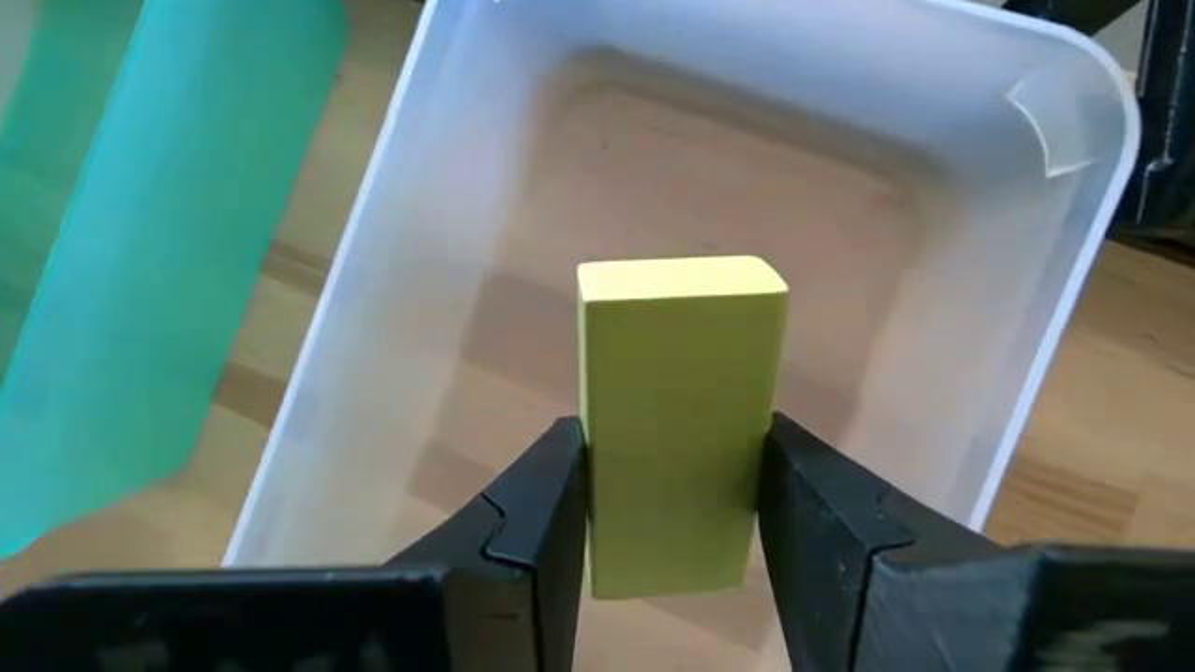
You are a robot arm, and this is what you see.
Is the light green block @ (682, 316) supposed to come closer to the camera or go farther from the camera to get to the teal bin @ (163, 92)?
farther
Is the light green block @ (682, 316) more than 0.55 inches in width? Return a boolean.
true
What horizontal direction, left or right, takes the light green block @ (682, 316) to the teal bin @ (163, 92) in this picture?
left
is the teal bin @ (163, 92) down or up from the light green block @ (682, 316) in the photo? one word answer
up
